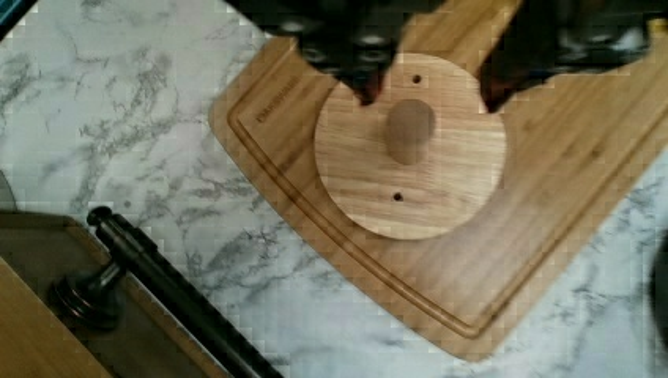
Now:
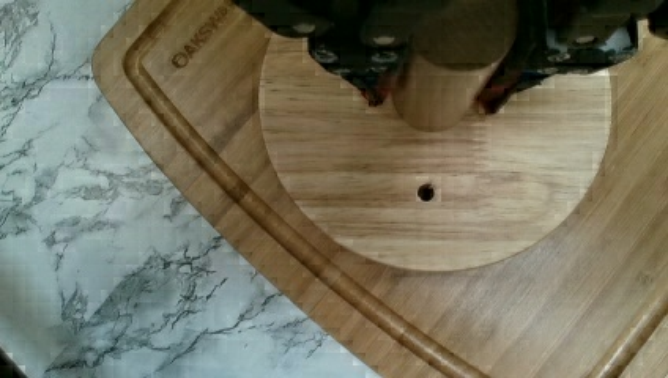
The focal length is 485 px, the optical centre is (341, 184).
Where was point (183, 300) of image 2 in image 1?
[260, 258]
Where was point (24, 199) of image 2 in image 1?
[161, 196]
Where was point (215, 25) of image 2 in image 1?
[282, 98]
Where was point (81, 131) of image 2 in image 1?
[197, 155]
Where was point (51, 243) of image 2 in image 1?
[179, 223]
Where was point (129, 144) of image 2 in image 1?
[228, 164]
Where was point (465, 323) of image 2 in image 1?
[422, 274]
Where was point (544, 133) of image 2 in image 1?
[465, 172]
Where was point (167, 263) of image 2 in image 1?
[251, 237]
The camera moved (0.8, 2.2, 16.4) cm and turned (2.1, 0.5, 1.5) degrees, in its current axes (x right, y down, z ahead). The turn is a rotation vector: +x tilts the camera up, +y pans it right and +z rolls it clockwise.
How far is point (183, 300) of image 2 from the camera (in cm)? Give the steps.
Match in image 1: (260, 258)
Lens distortion: small
With the camera's turn undone = (260, 258) rotated by (-2.1, -0.5, -1.5) degrees = (257, 279)
Parallax in x = 257 - 183 = 74 px
Pixels from centre = 257 - 341 = -84 px
Depth = (focal length * move right - pixels from centre * move ahead) / parallax = (485 * 0.8 - (-84) * 16.4) / 74 = (388 - (-1377.6)) / 74 = 1765.6 / 74 = 23.9 cm
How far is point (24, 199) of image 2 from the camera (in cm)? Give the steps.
Match in image 1: (161, 196)
Lens distortion: small
With the camera's turn undone = (161, 196) rotated by (-2.1, -0.5, -1.5) degrees = (156, 219)
Parallax in x = 156 - 24 = 132 px
Pixels from centre = 156 - 341 = -185 px
Depth = (focal length * move right - pixels from centre * move ahead) / parallax = (485 * 0.8 - (-185) * 16.4) / 132 = (388 - (-3034)) / 132 = 3422 / 132 = 25.9 cm
